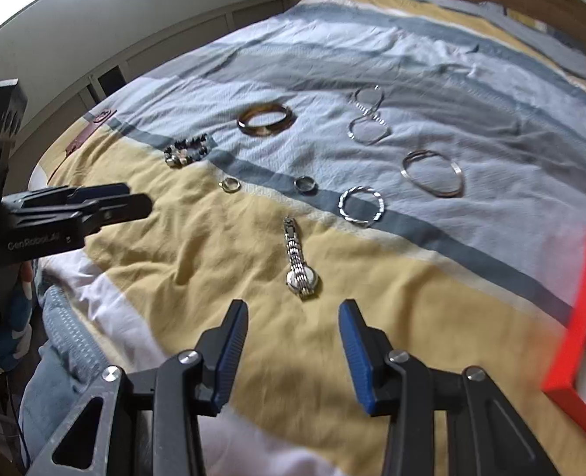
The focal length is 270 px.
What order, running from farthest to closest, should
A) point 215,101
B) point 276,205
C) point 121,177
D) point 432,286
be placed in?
point 215,101 > point 121,177 > point 276,205 > point 432,286

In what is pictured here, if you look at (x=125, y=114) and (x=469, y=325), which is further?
(x=125, y=114)

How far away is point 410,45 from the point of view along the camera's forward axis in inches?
19.78

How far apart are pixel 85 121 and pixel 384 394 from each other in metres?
0.84

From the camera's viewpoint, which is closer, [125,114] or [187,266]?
[187,266]

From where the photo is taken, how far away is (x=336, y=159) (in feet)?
0.89

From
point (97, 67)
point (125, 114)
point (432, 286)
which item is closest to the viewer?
point (432, 286)

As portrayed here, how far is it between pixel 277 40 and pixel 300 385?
2.571 ft

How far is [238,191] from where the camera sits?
0.27 m

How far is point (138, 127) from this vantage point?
0.40m

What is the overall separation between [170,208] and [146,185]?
0.250ft

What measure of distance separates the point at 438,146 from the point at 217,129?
28.8 centimetres

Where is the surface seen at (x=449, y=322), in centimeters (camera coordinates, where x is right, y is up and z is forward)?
(11.2, -6.1, 16.1)

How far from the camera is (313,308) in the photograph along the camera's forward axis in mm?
183

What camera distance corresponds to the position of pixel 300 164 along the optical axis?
0.28 metres

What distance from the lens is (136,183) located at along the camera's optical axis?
1.000ft

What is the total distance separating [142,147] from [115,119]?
7.70 inches

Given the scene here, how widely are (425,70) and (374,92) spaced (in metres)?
0.17

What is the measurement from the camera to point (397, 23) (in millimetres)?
692

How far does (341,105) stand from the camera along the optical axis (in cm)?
33.5

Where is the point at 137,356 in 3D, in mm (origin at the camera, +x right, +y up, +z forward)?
(-125, -95, 174)

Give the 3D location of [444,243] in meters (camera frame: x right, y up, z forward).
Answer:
(0.126, -0.005, 0.198)
